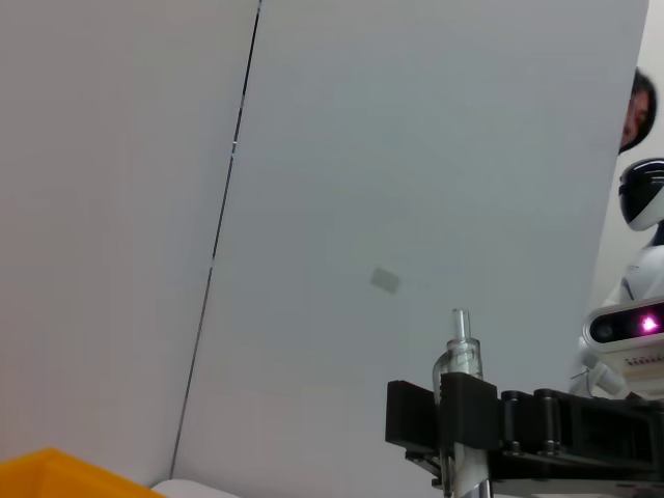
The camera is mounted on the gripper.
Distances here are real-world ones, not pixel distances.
Please determine how far apart point (x=141, y=50) and point (x=311, y=238) are. Answer: 10.7 inches.
Please determine how far apart point (x=295, y=253) and point (x=459, y=251) are. Answer: 7.1 inches.
Please determine how far apart point (x=377, y=52) and point (x=349, y=233) are. Answer: 7.8 inches.
